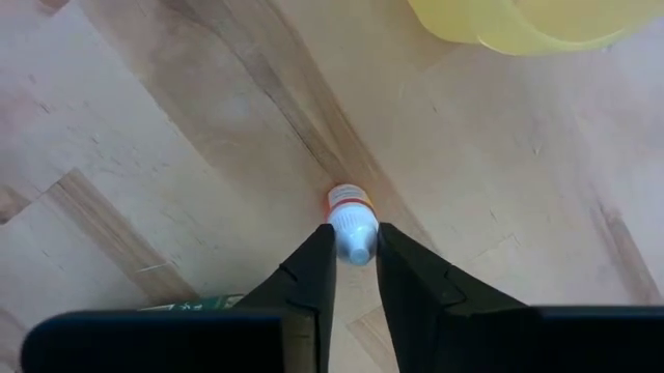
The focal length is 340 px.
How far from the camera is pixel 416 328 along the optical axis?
0.070 meters

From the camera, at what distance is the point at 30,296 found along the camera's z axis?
0.151m

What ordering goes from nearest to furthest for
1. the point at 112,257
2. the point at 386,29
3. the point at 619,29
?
the point at 619,29 < the point at 386,29 < the point at 112,257

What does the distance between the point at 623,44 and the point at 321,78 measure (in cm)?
11.6

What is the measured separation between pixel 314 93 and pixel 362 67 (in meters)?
0.021

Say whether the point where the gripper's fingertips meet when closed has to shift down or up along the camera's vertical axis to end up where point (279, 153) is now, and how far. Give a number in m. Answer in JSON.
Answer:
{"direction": "up", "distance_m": 0.031}

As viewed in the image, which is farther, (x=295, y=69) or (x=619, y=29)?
(x=295, y=69)

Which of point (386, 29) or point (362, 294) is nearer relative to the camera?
point (386, 29)

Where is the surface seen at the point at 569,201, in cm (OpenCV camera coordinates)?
(10.3, 0.7, 14.5)

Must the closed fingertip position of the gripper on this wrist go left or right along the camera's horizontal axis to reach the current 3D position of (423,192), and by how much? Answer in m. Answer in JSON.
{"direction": "right", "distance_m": 0.029}

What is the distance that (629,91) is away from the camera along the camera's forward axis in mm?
133

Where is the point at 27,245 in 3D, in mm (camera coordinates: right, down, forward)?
(-130, 26, 145)

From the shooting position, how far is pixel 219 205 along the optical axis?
0.142 m

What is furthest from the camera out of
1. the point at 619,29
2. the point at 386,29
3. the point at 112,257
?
the point at 112,257

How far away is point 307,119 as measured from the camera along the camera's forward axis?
133 millimetres

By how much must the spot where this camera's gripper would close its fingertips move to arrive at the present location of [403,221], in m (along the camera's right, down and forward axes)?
(0.021, -0.003, 0.036)

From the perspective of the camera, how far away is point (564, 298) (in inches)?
6.20

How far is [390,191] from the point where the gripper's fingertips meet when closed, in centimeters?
3.9

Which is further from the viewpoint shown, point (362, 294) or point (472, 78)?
point (362, 294)

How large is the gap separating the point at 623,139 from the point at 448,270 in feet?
0.397

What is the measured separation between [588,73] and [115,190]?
0.195 meters

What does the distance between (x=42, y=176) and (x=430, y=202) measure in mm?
161

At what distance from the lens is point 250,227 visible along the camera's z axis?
5.70 inches

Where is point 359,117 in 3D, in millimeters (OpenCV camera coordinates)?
(12, -27, 134)

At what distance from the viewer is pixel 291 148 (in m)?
0.136

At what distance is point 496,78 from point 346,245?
0.089m

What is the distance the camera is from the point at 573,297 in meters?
0.158
